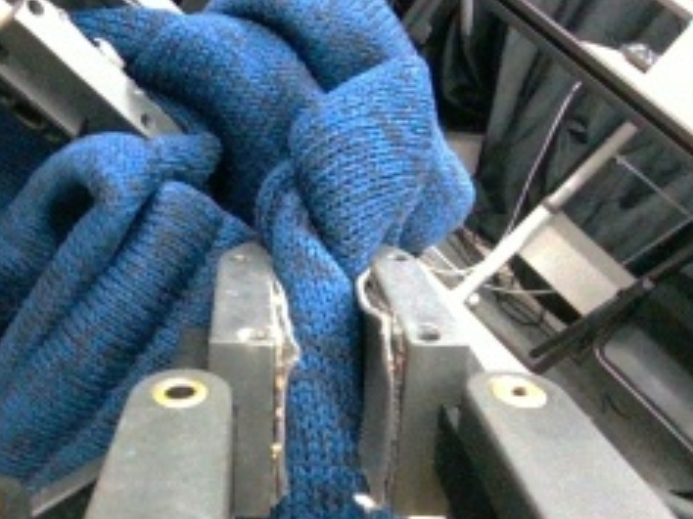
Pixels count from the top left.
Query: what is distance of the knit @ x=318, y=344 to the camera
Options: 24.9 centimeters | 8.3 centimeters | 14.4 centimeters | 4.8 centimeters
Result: 8.3 centimeters
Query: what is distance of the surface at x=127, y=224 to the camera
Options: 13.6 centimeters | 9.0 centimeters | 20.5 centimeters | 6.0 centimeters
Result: 9.0 centimeters
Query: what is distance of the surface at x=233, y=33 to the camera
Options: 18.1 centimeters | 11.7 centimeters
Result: 11.7 centimeters
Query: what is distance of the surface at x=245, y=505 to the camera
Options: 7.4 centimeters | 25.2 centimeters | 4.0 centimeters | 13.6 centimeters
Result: 7.4 centimeters
